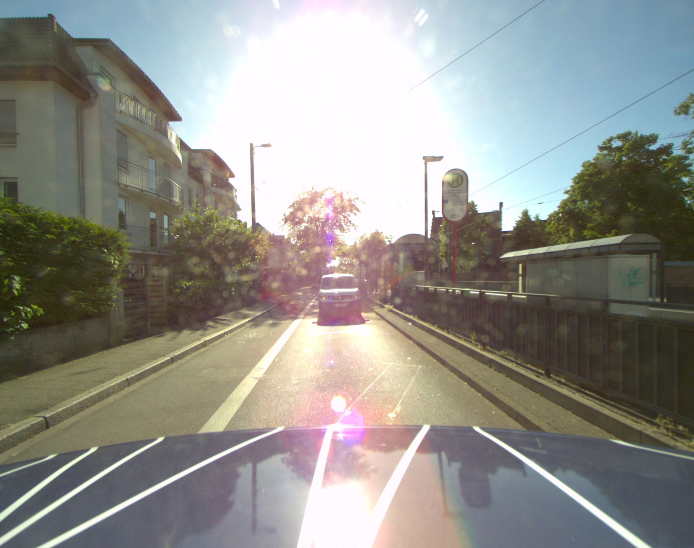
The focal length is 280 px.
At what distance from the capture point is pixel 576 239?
1629 inches

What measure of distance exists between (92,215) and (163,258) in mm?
3514

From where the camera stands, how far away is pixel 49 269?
4374mm

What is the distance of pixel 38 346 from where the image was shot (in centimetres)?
424

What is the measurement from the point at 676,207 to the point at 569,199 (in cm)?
2078

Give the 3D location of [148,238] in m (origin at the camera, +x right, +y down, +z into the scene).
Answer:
(-9.88, -1.76, 13.48)

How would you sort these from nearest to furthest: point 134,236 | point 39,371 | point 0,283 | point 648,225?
point 0,283 < point 39,371 < point 134,236 < point 648,225

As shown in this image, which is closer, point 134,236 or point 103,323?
point 103,323

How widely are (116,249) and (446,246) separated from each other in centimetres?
5190

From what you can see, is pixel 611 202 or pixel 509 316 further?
pixel 611 202

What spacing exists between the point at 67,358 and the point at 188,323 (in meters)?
4.27

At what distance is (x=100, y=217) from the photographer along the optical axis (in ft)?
35.0

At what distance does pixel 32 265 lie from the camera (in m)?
4.09

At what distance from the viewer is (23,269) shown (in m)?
3.99

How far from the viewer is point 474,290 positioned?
93.0 feet

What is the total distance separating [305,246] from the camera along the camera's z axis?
2170 inches

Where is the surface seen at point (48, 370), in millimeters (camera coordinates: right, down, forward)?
(-5011, 1622, 4384)

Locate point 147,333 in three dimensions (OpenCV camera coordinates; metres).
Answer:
(-5.24, 1.55, 7.02)

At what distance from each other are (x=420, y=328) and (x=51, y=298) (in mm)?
7606

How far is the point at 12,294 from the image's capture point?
3669mm

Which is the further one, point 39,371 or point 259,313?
point 259,313

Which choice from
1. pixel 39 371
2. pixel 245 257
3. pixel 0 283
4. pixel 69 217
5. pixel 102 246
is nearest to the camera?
pixel 0 283

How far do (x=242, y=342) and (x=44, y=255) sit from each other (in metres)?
4.58
